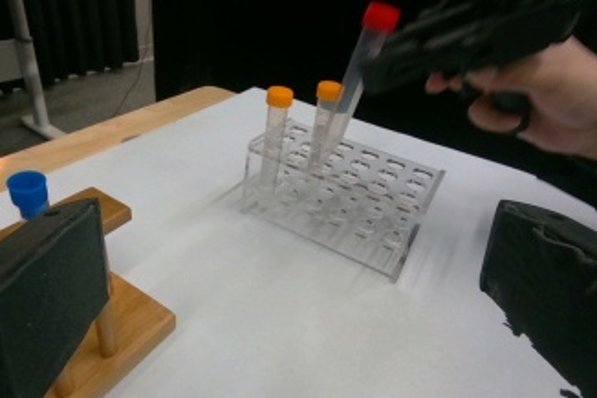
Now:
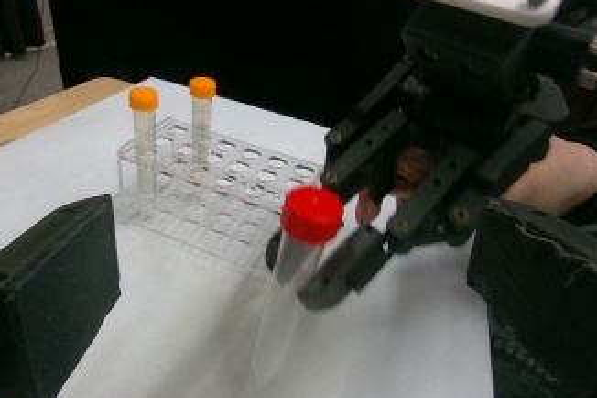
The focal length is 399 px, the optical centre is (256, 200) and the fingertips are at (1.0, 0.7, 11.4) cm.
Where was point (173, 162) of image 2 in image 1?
[298, 157]
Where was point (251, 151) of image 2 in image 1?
[369, 153]
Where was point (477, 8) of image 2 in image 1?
out of view
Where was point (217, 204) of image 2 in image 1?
[336, 199]
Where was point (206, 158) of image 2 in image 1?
[326, 157]
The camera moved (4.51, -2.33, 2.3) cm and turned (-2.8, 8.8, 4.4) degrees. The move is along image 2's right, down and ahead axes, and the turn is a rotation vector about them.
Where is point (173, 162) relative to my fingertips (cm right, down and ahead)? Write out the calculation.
In image 1: (298, 157)
Lens distortion: small
With the camera's turn undone = (298, 157) rotated by (2.8, -8.8, -4.4) degrees = (232, 137)
Parallax in x = 232 − 173 = 59 px
Pixels from centre = 232 − 256 = -24 px
Depth = (focal length × move right − pixels from centre × move ahead) ÷ parallax = (399 × 4.51 − (-24) × 2.3) ÷ 59 = (1799.49 − (-55.2)) ÷ 59 = 1854.69 ÷ 59 = 31.4 cm
Right of the camera = (x − centre x) × depth ÷ focal length = (173 − 256) × 31.4 ÷ 399 = -6.5 cm
Down from the camera = (y − centre y) × depth ÷ focal length = (162 − 200) × 31.4 ÷ 399 = -3.0 cm
From the fingertips = (right, down, depth) − fingertips = (-6.5, -3.0, 31.4) − (1.0, 0.7, 11.4) = (-7.5, -3.7, 20.0) cm
Between the fingers? no
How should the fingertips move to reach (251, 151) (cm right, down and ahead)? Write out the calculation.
In image 1: (369, 153)
Lens distortion: small
With the camera's turn undone = (369, 153) rotated by (2.8, -8.8, -4.4) degrees = (301, 129)
Parallax in x = 301 − 251 = 50 px
Pixels from centre = 301 − 256 = 45 px
Depth = (focal length × move right − pixels from centre × move ahead) ÷ parallax = (399 × 4.51 − 45 × 2.3) ÷ 50 = (1799.49 − 103.5) ÷ 50 = 1695.99 ÷ 50 = 33.9 cm
Right of the camera = (x − centre x) × depth ÷ focal length = (251 − 256) × 33.9 ÷ 399 = -0.4 cm
Down from the camera = (y − centre y) × depth ÷ focal length = (151 − 200) × 33.9 ÷ 399 = -4.2 cm
From the fingertips = (right, down, depth) − fingertips = (-0.4, -4.2, 33.9) − (1.0, 0.7, 11.4) = (-1.4, -4.9, 22.5) cm
Between the fingers? no
